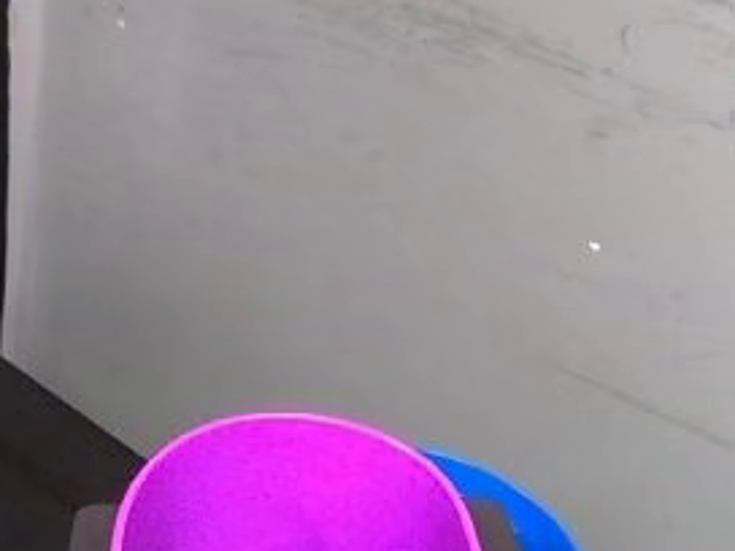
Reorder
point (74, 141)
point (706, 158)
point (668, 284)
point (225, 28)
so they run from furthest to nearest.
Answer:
point (74, 141)
point (225, 28)
point (668, 284)
point (706, 158)

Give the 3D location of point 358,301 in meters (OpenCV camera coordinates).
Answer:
(-0.009, 0.018, 0.784)

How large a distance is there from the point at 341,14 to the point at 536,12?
137mm

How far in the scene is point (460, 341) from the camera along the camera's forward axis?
2.444ft

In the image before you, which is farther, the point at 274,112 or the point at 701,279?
the point at 274,112

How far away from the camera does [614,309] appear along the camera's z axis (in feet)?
2.202

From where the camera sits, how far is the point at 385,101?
705 mm

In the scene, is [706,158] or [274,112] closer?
[706,158]

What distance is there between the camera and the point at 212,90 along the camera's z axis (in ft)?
2.582

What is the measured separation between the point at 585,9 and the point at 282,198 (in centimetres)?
27.2

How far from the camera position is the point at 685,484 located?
0.690m

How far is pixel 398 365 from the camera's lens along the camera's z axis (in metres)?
0.785

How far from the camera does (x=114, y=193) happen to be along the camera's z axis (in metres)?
0.893

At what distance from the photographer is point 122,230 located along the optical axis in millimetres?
906

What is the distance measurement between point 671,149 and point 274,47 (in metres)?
0.279

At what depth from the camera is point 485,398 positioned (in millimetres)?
751

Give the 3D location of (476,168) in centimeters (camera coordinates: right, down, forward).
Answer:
(6.7, -6.8, 68.7)

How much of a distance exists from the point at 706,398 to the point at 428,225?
19.8 centimetres

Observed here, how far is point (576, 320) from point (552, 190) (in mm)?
84

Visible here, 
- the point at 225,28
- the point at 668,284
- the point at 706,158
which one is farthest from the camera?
the point at 225,28

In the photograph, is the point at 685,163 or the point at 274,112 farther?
the point at 274,112

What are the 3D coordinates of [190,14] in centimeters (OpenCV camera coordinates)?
(-13.1, -19.4, 77.2)

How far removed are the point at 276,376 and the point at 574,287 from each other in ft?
0.917
